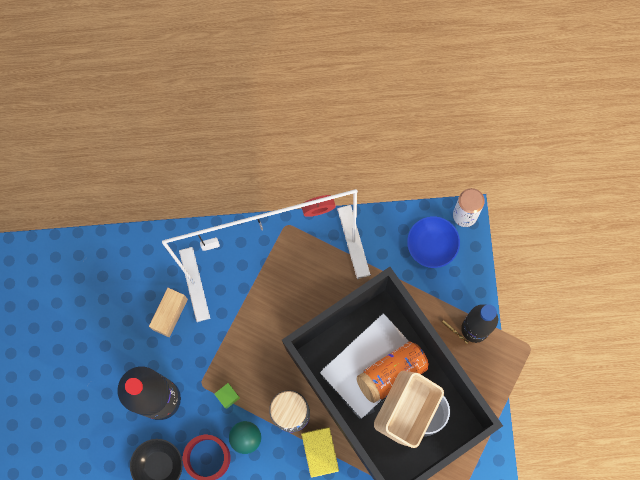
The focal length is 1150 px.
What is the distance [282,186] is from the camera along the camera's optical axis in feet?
10.594

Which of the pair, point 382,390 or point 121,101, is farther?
point 121,101

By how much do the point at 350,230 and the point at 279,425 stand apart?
1.499 feet

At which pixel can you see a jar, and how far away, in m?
[289, 411], 2.263 m

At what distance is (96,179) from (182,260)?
0.891 metres

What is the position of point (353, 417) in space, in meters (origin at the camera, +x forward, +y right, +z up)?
(2.380, 0.070, -0.369)

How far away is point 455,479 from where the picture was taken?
2.352 metres

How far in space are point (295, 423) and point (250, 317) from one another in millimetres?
282

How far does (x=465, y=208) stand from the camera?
7.663 ft

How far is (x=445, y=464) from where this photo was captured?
2192 millimetres

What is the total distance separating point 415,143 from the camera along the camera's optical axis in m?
3.247

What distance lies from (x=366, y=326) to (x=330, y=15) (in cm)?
124.2

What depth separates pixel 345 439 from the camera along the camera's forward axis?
237.4 centimetres

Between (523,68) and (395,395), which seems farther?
(523,68)

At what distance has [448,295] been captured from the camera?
243.4 centimetres

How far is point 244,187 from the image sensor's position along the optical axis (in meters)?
3.231

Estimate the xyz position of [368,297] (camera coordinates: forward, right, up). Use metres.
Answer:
(2.379, 0.101, -0.119)

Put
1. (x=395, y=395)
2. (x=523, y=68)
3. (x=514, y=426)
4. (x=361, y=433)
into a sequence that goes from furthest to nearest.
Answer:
(x=523, y=68), (x=514, y=426), (x=361, y=433), (x=395, y=395)
